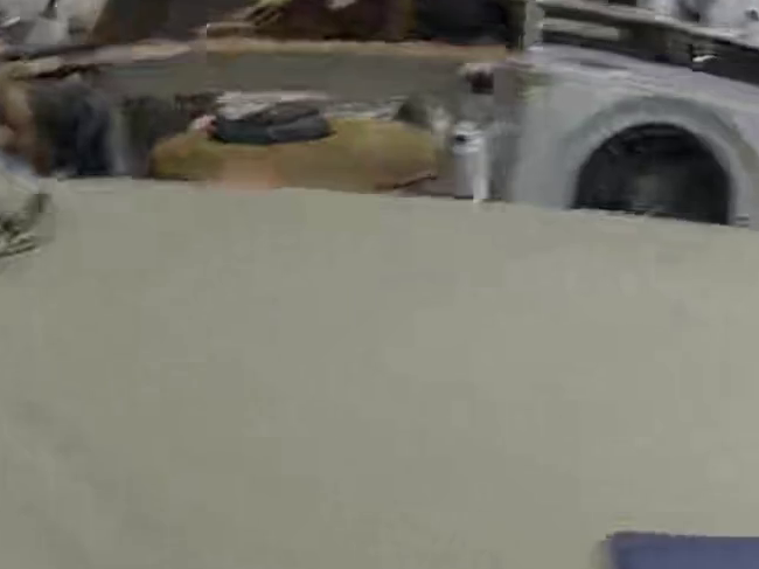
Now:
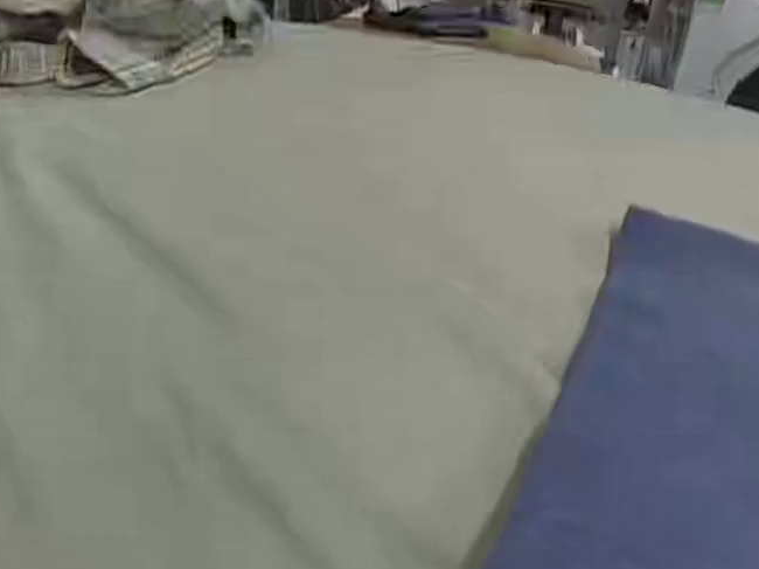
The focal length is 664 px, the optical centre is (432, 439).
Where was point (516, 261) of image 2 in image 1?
out of view
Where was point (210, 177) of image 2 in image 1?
out of view
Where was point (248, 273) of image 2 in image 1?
out of view
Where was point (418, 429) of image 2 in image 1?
out of view
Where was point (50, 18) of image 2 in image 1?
out of view
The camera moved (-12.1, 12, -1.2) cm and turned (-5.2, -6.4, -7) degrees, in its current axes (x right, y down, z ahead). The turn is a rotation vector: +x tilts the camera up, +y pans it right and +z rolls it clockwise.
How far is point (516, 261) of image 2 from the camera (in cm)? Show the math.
In image 1: out of view, so can't triangulate
Depth by eye ≈ 33.5 cm
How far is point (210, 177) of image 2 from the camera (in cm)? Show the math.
In image 1: out of view, so can't triangulate
Depth by eye ≈ 37.6 cm
